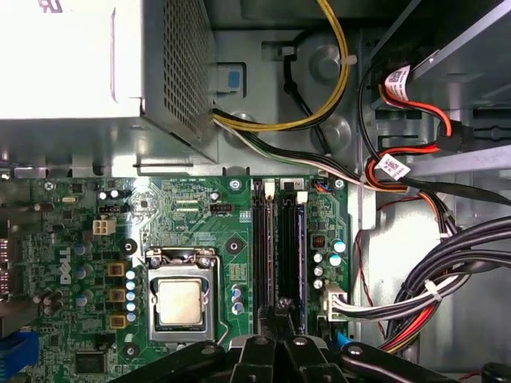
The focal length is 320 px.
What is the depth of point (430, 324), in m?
0.241
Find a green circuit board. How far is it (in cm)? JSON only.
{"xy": [169, 213], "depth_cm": 22.3}
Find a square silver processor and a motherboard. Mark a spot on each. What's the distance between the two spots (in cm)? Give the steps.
Square silver processor: at (180, 306), depth ≈ 21.8 cm
Motherboard: at (136, 269), depth ≈ 22.1 cm
Gap across the image ≈ 4.0 cm
Depth gap = 22.1 - 21.8 = 0.3 cm
Straight-line distance = √(gap across the image² + depth gap²) = √(4.0² + 0.3²) = 4.0 cm
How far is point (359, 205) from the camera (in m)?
0.228
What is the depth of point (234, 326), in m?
0.222
